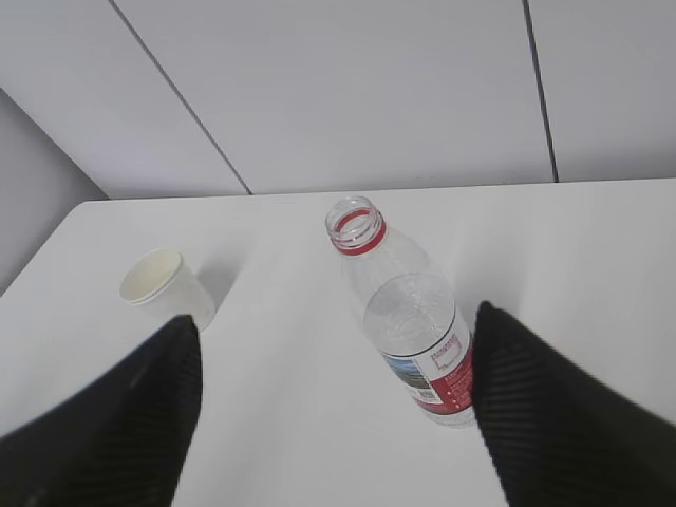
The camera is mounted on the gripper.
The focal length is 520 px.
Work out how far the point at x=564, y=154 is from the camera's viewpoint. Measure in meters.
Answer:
The point at x=564, y=154 sits about 0.530 m away.
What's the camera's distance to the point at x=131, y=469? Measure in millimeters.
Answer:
Depth: 81 mm.
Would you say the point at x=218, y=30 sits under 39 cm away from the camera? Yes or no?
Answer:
no
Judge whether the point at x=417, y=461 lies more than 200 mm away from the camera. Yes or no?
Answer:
yes
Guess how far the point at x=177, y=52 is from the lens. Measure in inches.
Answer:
It's about 23.2 in away.
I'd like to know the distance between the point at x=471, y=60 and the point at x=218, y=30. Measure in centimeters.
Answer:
26.3 cm or so.
